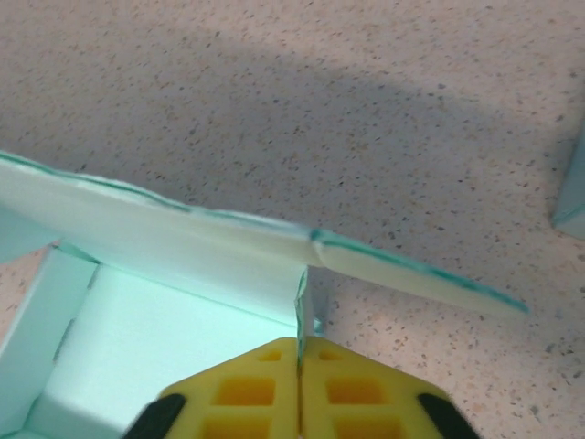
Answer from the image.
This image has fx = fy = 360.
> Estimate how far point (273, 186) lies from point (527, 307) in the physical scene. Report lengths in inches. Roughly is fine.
6 inches
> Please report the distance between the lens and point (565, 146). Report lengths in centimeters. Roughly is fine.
21 centimeters
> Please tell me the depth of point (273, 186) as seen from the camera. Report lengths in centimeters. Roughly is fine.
23 centimeters
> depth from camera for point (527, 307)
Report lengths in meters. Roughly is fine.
0.19 meters
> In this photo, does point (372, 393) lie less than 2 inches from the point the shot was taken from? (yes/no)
no
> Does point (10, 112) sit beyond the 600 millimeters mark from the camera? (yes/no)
no
